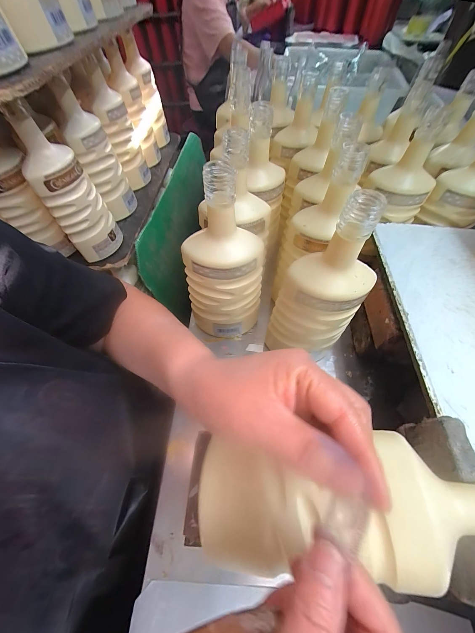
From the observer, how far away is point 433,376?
9.88 inches

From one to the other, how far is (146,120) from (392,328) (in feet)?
2.37

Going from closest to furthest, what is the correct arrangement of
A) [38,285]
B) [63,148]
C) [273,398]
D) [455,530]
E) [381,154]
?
[273,398], [455,530], [38,285], [63,148], [381,154]

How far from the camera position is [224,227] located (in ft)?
0.83

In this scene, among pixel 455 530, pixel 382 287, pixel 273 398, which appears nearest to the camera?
pixel 273 398

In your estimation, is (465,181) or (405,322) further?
(465,181)

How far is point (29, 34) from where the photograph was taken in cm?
33.0

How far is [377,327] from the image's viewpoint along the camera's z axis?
13.08 inches

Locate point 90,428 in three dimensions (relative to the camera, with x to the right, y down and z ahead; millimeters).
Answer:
(-134, 102, 214)

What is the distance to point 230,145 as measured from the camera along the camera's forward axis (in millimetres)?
269

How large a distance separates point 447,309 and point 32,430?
1.479ft

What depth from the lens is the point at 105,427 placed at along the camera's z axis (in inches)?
8.88

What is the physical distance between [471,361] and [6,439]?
0.43 metres

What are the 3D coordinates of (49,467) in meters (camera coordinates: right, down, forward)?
(-0.146, 0.117, 0.182)

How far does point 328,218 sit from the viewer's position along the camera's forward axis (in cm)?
28.6

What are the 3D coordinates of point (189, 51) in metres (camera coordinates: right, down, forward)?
(-0.162, -0.898, 0.823)

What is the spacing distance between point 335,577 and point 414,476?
0.11m

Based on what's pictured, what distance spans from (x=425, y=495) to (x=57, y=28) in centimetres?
65.1

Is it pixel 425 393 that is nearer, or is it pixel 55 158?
pixel 425 393

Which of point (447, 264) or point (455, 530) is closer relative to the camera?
point (455, 530)

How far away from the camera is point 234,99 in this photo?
0.33 m

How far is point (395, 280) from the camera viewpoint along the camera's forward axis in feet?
1.07

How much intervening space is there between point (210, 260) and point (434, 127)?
345 millimetres
